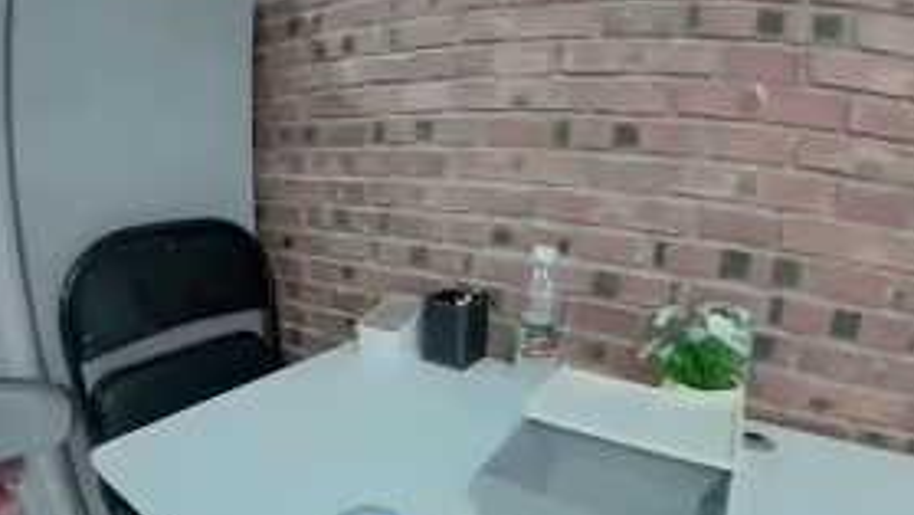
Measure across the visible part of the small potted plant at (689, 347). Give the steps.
Actual size ≈ 13.5 cm
Opposite edges: (649, 341), (749, 358)
Size in the image = √((749 - 649)² + (358 - 341)²) = 101 px
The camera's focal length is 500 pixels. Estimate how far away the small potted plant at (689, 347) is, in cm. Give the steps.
Depth = focal length × actual size / size in the image = 500 × 13.5 / 101 = 66.8 cm
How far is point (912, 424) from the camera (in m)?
0.586
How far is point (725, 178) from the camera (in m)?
0.653
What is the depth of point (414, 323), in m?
0.883
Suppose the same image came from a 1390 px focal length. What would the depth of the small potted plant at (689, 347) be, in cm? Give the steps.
Depth = focal length × actual size / size in the image = 1390 × 13.5 / 101 = 185.8 cm
